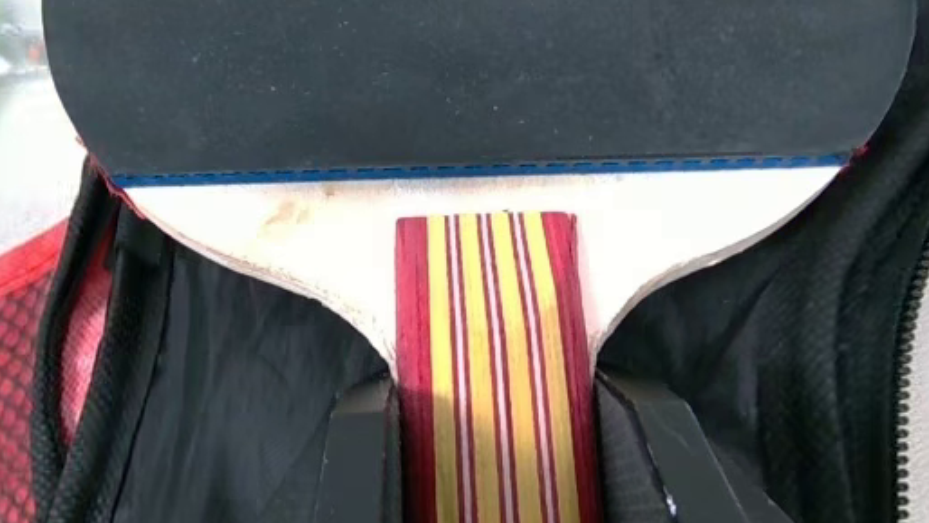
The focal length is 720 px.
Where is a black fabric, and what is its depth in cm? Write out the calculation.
Pixel: (299, 31)
Edges: (47, 34), (911, 34)
Span in pixels = 911 − 47 = 864 px
Real span ≈ 13.4 cm
Depth = focal length × real span ÷ span in pixels = 720 × 13.4 ÷ 864 = 11.2 cm
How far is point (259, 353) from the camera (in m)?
0.123
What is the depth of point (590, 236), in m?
0.099
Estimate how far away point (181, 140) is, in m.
0.106
